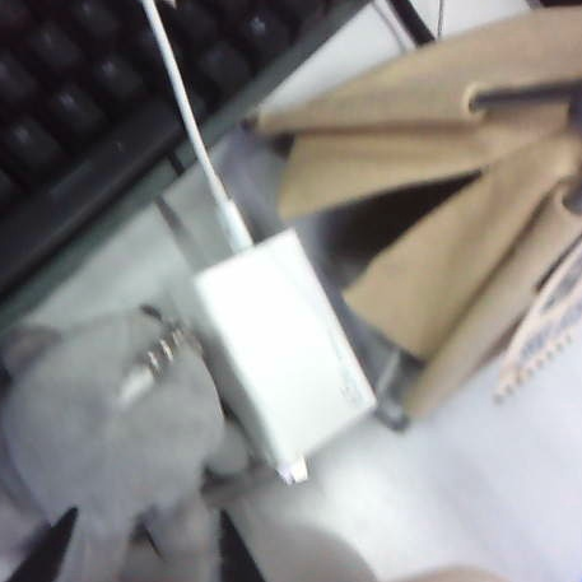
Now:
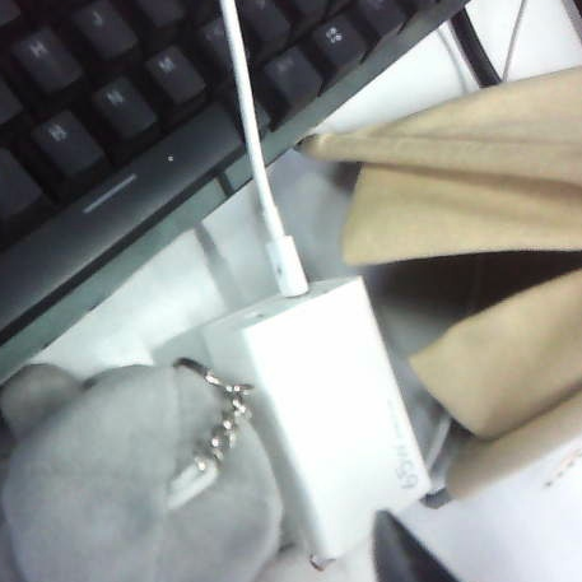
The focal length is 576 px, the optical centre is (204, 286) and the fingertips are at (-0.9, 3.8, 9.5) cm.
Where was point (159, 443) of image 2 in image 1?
[110, 360]
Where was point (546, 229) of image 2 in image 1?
[423, 164]
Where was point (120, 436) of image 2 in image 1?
[81, 359]
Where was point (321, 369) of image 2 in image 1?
[265, 308]
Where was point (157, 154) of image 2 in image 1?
[107, 143]
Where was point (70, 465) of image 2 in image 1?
[45, 384]
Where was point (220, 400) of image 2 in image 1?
[163, 329]
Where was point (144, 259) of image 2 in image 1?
[110, 231]
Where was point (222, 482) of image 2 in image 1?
[161, 386]
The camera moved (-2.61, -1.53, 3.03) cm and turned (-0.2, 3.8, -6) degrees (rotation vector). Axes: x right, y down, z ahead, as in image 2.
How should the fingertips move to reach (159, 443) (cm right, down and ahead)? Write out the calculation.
Match in image 1: (110, 360)
Lens distortion: small
Corrected for the turn = (110, 360) rotated by (0.2, -3.8, 6) degrees = (63, 347)
Disparity in x = 63 − 159 = -96 px
Pixels from centre = 63 − 204 = -141 px
Depth = (focal length × move right − pixels from centre × move ahead) / disparity = (576 × (-2.61) − (-141) × 3.03) / (-96) = (-1503.36 − (-427.23)) / (-96) = -1076.13 / (-96) = 11.2 cm
Right of the camera = (x − centre x) × depth / focal length = (159 − 204) × 11.2 / 576 = -0.9 cm
Down from the camera = (y − centre y) × depth / focal length = (443 − 286) × 11.2 / 576 = 3.1 cm
From the fingertips = (right, down, depth) − fingertips = (-0.9, 3.1, 11.2) − (-0.9, 3.8, 9.5) = (0.0, -0.7, 1.7) cm
Between the fingers? no
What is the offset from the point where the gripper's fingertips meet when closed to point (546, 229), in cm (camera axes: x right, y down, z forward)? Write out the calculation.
Match in image 1: (423, 164)
Lens distortion: small
Corrected for the turn = (423, 164) rotated by (0.2, -3.8, 6) degrees = (392, 186)
Disparity in x = 392 − 546 = -154 px
Pixels from centre = 392 − 204 = 188 px
Depth = (focal length × move right − pixels from centre × move ahead) / disparity = (576 × (-2.61) − 188 × 3.03) / (-154) = (-1503.36 − 569.64) / (-154) = -2073 / (-154) = 13.5 cm
Right of the camera = (x − centre x) × depth / focal length = (546 − 204) × 13.5 / 576 = 8.0 cm
Down from the camera = (y − centre y) × depth / focal length = (229 − 286) × 13.5 / 576 = -1.3 cm
From the fingertips = (right, down, depth) − fingertips = (8.0, -1.3, 13.5) − (-0.9, 3.8, 9.5) = (8.9, -5.1, 4.0) cm
Between the fingers? no
